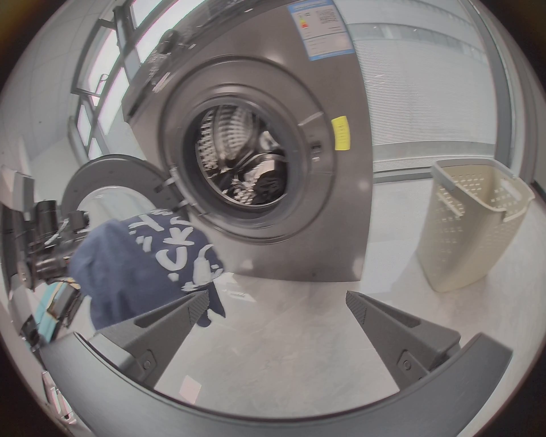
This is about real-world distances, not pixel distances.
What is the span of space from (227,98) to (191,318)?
316mm

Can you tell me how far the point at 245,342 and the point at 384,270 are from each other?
0.56 m

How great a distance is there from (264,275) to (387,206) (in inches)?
29.06

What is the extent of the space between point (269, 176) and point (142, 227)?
1.318 feet

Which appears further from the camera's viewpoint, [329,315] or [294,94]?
[329,315]

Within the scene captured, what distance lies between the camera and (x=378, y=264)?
477 mm

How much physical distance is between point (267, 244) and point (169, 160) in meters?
0.38

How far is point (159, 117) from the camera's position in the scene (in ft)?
0.86

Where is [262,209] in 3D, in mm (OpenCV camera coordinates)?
(-33, -26, 439)

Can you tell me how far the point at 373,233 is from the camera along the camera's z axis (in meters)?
0.60

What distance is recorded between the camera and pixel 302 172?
27.5 centimetres

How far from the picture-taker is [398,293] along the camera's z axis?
1.188 feet

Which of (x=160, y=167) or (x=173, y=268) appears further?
(x=160, y=167)

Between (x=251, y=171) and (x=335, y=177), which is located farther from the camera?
(x=251, y=171)

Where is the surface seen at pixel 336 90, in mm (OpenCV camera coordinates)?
(94, -191, 168)

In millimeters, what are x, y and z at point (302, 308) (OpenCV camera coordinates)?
(100, 315, 459)

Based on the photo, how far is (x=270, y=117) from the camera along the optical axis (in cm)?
22.5

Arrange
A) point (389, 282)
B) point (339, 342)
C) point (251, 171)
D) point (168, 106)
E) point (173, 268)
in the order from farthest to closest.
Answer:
point (251, 171) → point (389, 282) → point (339, 342) → point (168, 106) → point (173, 268)

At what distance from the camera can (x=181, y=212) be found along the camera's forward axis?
396mm

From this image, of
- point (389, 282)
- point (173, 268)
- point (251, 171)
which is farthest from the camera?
point (251, 171)

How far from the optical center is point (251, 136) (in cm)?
52.3

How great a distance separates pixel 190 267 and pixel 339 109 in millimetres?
307

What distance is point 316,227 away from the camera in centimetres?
34.3
